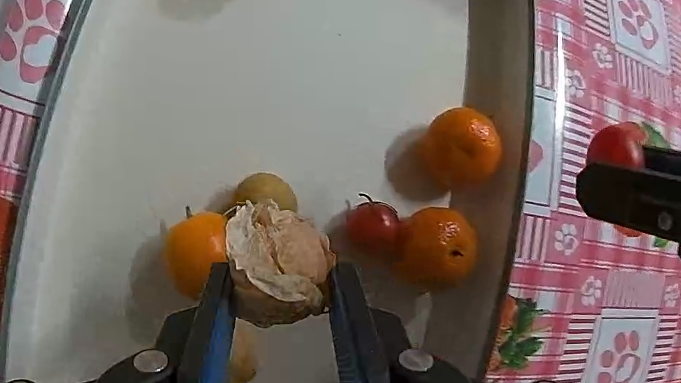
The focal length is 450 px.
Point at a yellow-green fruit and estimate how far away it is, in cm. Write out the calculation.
Position in the image: (261, 185)
Endpoints: (237, 186), (294, 193)
Apparent size = sqrt((294 - 237)**2 + (193 - 186)**2) = 57 px
Physical size ~ 2.3 cm
Depth = focal length * physical size / apparent size = 450 * 2.3 / 57 = 18.2 cm
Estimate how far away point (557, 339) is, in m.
0.205
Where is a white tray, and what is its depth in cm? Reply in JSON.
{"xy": [385, 12], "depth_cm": 21.5}
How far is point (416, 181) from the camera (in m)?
0.206
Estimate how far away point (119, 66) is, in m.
0.201
